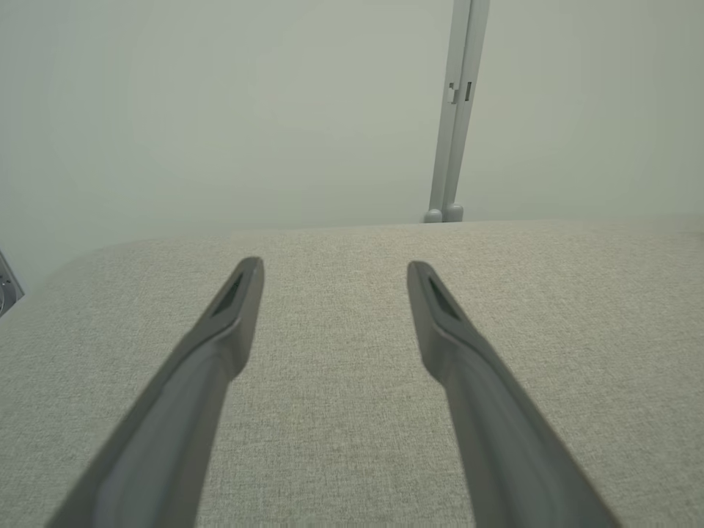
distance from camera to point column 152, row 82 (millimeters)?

~580 millimeters

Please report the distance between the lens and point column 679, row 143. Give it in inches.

~32.5 inches

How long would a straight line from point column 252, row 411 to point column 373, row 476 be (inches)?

~3.4 inches

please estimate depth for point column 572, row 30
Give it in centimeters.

~66.3 centimeters

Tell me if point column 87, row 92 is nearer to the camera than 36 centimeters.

no

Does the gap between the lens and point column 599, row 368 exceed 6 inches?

yes

